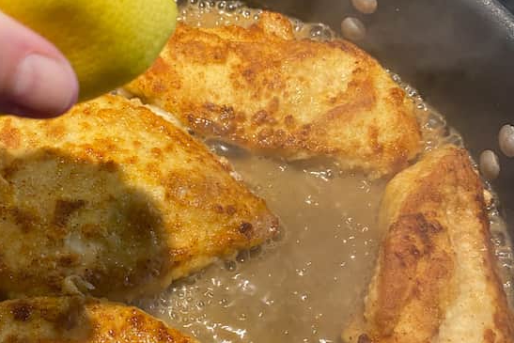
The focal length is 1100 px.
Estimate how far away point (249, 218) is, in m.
0.47
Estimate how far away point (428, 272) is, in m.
0.45
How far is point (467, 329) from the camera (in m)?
0.44
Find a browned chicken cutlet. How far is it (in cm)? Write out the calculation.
Pixel: (285, 94)
Edge pixels: (155, 63), (417, 128)
Size in pixels = √((417 - 155)² + (128 - 63)²) = 270 px
Physical size ≈ 12.5 cm
Distance = focal length × physical size / size in pixels = 1100 × 12.5 / 270 = 50.9 cm
